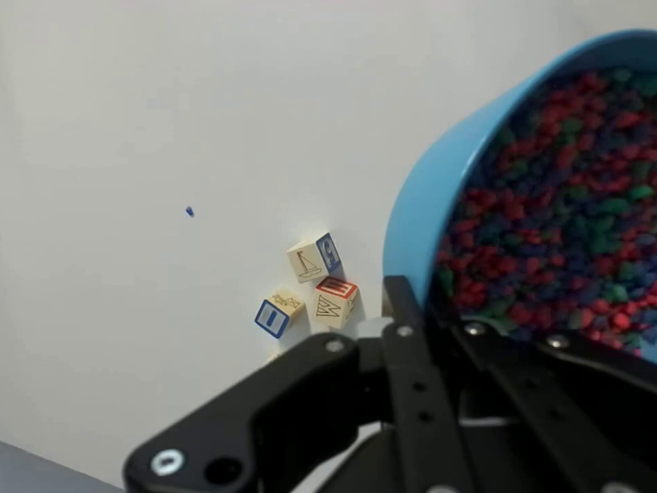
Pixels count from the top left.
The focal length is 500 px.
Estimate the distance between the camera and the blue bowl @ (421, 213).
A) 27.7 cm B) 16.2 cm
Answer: B
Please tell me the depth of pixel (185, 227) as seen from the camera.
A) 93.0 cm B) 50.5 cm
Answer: B
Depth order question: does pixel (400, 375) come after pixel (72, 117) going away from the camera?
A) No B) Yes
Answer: A
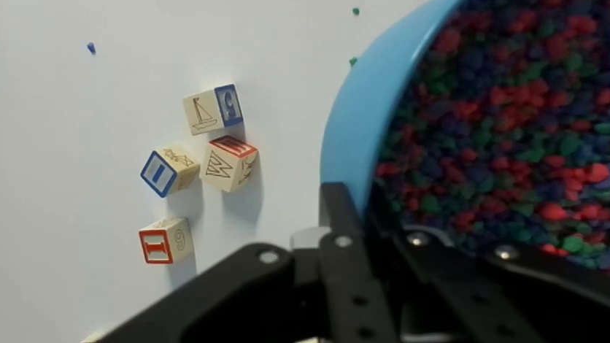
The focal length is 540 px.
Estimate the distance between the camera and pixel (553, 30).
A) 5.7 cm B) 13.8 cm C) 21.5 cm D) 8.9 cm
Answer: C
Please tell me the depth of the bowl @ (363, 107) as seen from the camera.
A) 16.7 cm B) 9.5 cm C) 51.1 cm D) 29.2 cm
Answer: A
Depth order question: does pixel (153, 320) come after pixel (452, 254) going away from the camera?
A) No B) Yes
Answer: A
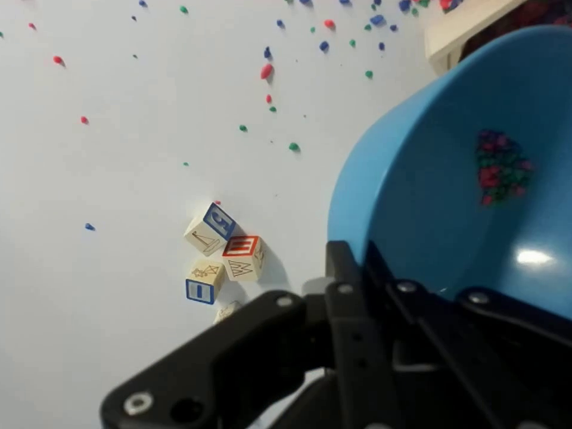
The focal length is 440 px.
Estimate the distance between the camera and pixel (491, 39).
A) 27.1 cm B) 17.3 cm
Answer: A
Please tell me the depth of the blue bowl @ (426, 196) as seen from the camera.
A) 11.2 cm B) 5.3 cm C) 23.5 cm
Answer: C
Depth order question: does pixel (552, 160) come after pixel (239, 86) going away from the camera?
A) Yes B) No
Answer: B
